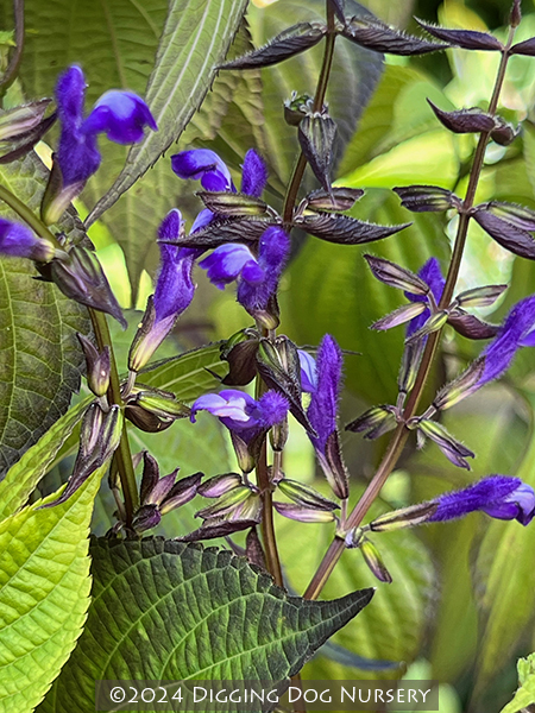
So how far away from us is the purple-blue petal @ (71, 134) in this picture?
a) 418 millimetres
b) 900 millimetres
c) 194 millimetres
d) 90 millimetres
c

From the camera, how far is the purple flower @ (328, 415)?
a) 54 millimetres
b) 113 millimetres
c) 235 millimetres
d) 492 millimetres
c

distance camera the purple salvia bloom @ (167, 291)
a) 119 millimetres
b) 224 millimetres
b

Could you estimate how far the pair of leaves on stem @ (260, 218) is from the camera?
a) 212 millimetres
b) 303 millimetres
a

i need the depth for the flower stalk @ (427, 355)
a) 343 millimetres
b) 695 millimetres
c) 241 millimetres
d) 488 millimetres
c

Could you check which is nearer to the camera, pixel (389, 412) or pixel (268, 250)?
a) pixel (268, 250)
b) pixel (389, 412)
a

From the camera, how far is the dark green leaf @ (189, 613)?
a) 114 millimetres
b) 216 millimetres
c) 61 millimetres
b

